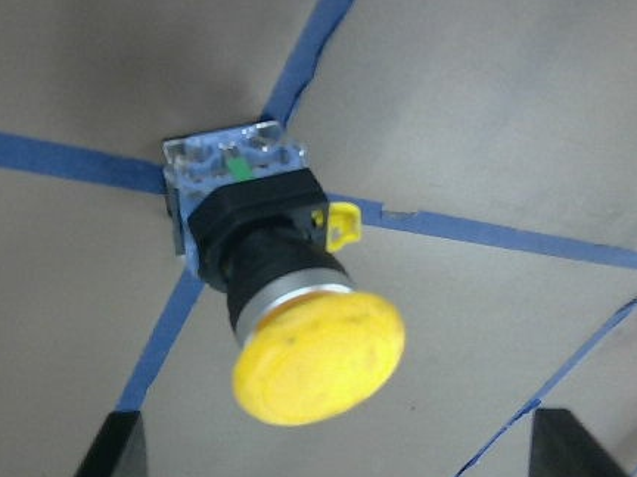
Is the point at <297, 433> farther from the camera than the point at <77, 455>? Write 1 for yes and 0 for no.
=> 1
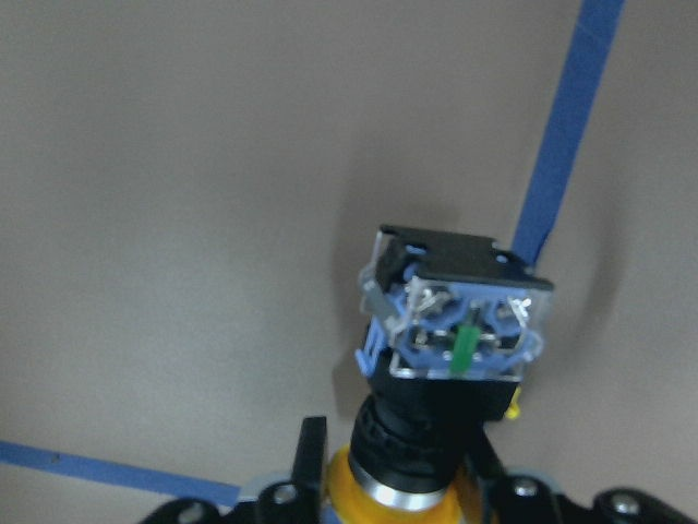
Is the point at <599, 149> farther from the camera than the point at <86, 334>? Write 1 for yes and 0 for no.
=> 0
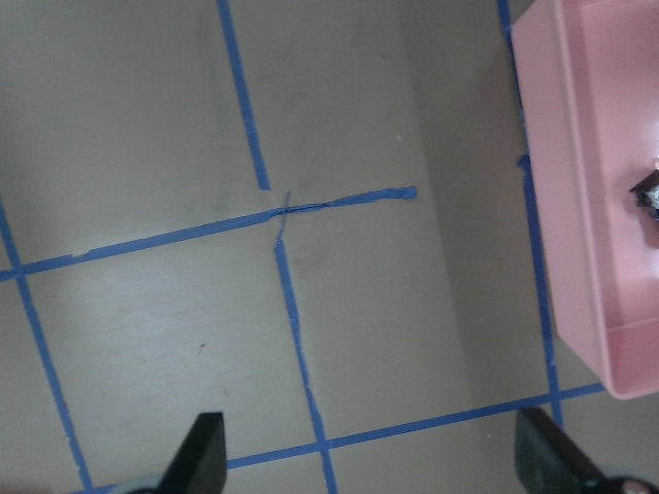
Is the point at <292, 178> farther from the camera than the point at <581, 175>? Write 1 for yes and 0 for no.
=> 1
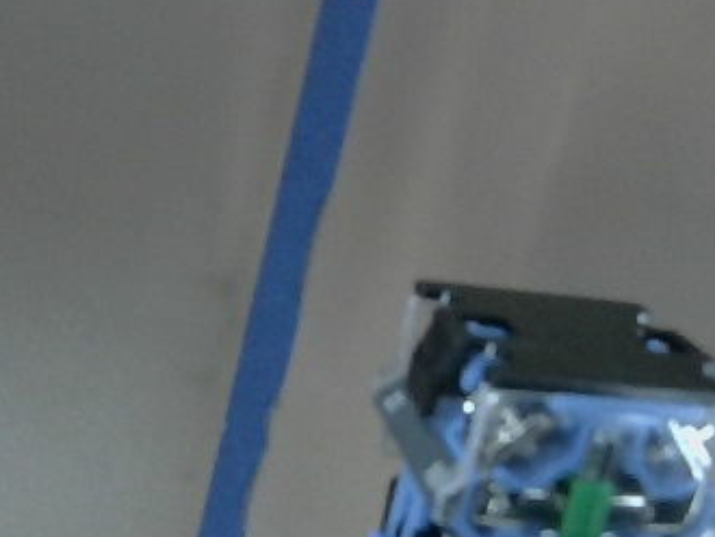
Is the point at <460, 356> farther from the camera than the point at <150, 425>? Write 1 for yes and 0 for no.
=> 0
